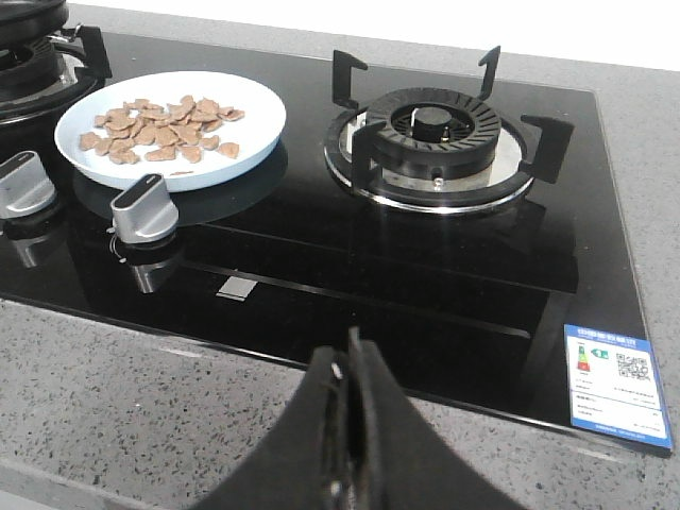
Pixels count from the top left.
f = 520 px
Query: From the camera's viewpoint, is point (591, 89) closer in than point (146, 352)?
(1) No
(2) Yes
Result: 1
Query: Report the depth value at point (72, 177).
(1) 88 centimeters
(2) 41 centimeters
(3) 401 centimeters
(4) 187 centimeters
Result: 2
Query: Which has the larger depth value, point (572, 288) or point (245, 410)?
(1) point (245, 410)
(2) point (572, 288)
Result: 2
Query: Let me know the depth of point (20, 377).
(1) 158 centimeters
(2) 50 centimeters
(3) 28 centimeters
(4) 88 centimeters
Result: 3
